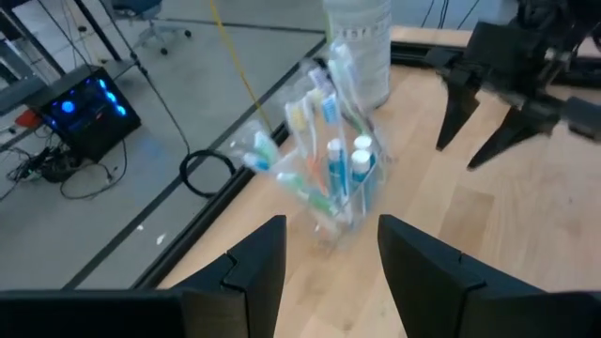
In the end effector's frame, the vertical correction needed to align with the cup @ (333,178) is 7.3 centimetres down.
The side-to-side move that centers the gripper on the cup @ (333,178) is 2.5 centimetres to the right.
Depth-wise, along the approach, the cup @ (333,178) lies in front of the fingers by 23.5 centimetres.
